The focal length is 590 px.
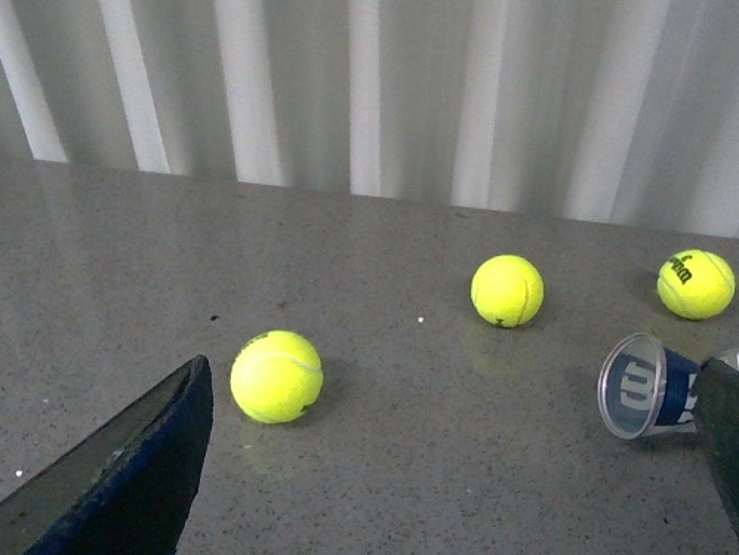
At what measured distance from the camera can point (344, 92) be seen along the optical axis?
2.335ft

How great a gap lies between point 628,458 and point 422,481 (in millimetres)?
155

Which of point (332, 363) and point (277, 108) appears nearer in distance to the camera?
point (332, 363)

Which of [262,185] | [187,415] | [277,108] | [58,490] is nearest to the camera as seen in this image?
[58,490]

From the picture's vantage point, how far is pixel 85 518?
68 millimetres

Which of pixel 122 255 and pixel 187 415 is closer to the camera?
pixel 187 415

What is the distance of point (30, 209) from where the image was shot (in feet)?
2.405

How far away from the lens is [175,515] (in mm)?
89

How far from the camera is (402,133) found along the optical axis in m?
0.725

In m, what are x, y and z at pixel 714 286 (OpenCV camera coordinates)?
(0.326, 0.008, 0.541)

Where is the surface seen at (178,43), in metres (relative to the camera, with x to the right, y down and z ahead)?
(-0.237, -0.291, 0.733)

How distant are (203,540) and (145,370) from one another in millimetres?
175

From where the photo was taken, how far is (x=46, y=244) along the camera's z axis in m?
0.665

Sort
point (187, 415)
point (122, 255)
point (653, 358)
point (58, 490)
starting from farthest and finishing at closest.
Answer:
point (122, 255), point (653, 358), point (187, 415), point (58, 490)

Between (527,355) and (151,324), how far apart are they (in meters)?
0.343

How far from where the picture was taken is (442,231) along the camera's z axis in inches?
27.72

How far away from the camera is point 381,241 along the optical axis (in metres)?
0.680

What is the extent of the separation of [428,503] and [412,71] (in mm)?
482

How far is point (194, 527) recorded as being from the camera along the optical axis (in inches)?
14.98

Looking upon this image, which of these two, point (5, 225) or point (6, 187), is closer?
point (5, 225)

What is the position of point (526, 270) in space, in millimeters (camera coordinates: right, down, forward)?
(144, -7, 536)

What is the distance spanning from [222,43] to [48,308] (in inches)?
14.17

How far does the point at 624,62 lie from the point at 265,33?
407mm
